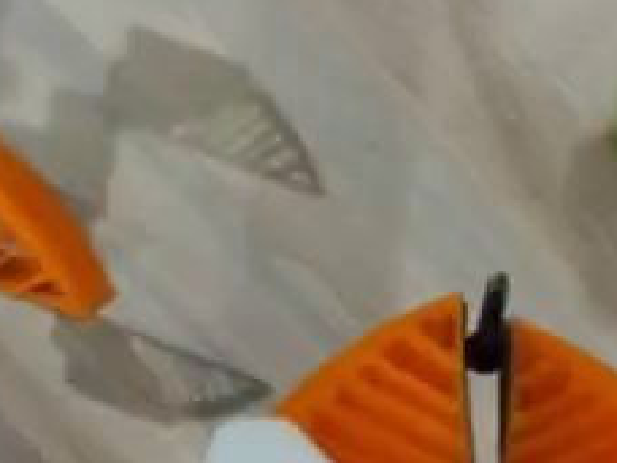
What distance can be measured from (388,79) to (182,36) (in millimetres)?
92

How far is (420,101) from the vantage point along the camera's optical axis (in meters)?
0.415

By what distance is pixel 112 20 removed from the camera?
452 millimetres

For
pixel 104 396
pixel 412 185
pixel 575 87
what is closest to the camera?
pixel 575 87

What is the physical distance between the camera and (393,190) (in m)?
0.429

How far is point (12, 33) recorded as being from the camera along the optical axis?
18.48 inches

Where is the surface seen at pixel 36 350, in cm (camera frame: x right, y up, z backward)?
(-13.3, -6.0, -51.6)

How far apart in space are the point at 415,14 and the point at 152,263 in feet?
0.561

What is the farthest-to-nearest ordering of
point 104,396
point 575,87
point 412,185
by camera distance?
point 104,396
point 412,185
point 575,87

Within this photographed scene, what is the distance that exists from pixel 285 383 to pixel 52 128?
15.7cm

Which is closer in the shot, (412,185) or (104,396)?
(412,185)

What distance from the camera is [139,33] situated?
0.449 meters

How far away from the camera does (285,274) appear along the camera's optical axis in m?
0.458

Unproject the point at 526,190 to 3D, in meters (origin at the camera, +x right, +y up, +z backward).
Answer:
(0.091, 0.017, -0.409)

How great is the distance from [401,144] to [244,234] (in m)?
0.086

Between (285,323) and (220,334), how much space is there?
3.4 centimetres

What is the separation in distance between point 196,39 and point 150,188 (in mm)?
72

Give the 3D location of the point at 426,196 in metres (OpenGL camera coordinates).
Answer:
(0.051, 0.015, -0.425)

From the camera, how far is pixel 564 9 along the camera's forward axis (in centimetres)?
38.5

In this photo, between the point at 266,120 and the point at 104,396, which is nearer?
the point at 266,120

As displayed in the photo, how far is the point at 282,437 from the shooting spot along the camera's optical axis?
15.9 centimetres

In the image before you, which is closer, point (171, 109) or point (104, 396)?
point (171, 109)

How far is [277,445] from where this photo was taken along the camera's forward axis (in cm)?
15.8
